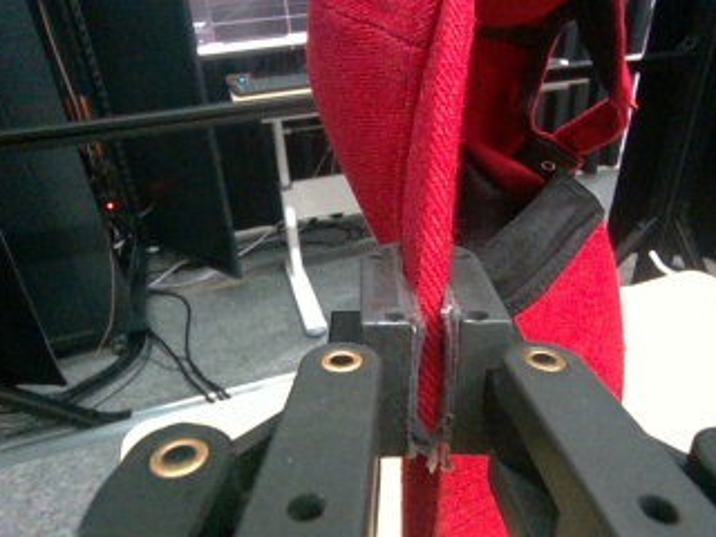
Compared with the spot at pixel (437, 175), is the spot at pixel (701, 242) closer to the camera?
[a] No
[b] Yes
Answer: a
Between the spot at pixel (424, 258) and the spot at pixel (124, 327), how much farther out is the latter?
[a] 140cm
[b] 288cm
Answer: a
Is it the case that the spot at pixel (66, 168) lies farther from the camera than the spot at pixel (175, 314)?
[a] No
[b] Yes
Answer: a
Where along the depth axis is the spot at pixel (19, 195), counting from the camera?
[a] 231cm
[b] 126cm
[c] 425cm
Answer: b
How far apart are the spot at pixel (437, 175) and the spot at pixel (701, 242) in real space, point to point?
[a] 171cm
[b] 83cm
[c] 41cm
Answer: a
